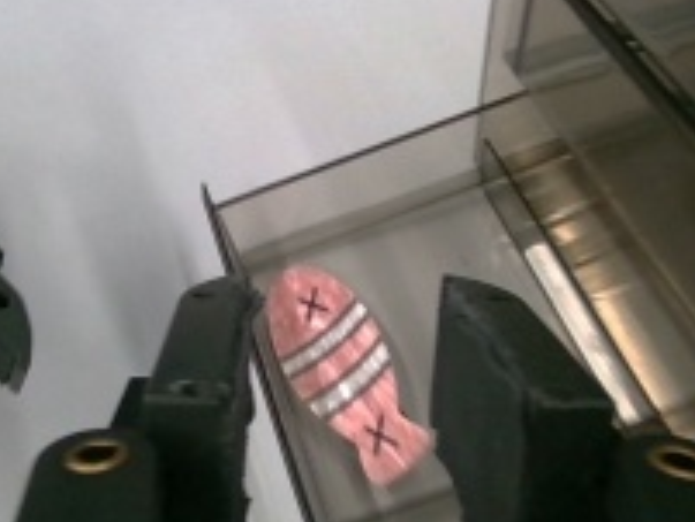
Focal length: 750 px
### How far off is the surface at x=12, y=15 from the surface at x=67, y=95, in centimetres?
Straight-line distance, the surface at x=67, y=95 to the surface at x=12, y=15: 5.0 centimetres.

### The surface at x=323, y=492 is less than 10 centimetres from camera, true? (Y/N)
N

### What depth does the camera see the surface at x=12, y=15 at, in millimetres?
In this image, the depth of the surface at x=12, y=15 is roughly 253 millimetres.

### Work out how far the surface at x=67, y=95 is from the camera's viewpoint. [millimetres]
Looking through the camera, the surface at x=67, y=95 is about 230 millimetres away.

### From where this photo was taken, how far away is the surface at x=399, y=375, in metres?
The surface at x=399, y=375 sits 0.171 metres from the camera.

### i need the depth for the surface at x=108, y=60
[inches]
Measured from the camera, the surface at x=108, y=60 is 9.3 inches away.

